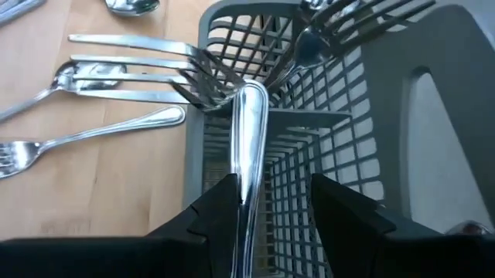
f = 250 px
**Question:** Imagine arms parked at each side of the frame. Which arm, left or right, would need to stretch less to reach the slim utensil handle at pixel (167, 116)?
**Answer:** Left

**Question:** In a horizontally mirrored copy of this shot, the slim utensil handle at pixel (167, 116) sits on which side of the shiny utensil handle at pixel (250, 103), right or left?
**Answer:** Right

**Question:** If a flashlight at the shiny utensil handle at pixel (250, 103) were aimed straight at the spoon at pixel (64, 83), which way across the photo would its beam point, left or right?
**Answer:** Left

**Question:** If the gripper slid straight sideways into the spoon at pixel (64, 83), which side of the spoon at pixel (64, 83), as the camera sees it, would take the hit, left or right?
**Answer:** Right

